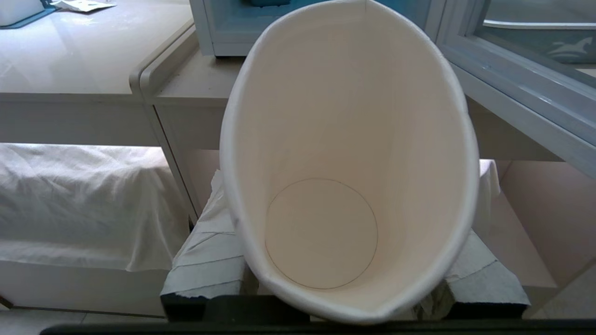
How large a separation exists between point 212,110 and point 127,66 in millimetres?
194

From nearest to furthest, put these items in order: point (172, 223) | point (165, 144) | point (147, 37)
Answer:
point (165, 144) → point (147, 37) → point (172, 223)

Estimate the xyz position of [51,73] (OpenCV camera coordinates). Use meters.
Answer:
(-0.411, -0.156, 0.498)

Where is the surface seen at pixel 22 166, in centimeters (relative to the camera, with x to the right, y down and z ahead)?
(-74.8, -0.2, 81.1)

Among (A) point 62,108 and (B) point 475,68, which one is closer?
(B) point 475,68

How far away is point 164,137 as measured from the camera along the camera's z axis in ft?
1.64

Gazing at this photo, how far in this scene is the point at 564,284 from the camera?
27.47 inches

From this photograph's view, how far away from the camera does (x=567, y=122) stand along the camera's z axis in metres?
0.27

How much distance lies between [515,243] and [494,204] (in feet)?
0.43

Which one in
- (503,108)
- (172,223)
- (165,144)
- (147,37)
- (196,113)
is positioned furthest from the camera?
(172,223)

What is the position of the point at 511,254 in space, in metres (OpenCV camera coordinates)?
(0.558, 0.229, 0.791)

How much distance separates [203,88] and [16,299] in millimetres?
1195

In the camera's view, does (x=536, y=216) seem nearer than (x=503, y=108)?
No

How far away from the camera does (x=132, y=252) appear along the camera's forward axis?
0.79 m

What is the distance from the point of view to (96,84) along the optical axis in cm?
46.3

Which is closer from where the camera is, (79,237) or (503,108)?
(503,108)

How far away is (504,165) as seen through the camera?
3.055 feet

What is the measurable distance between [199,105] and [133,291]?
2.548 feet

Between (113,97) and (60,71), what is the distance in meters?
0.15

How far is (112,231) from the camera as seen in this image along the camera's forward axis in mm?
802

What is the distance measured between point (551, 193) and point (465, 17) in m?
0.61

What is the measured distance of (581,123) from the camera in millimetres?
257

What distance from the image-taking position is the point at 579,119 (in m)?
0.26
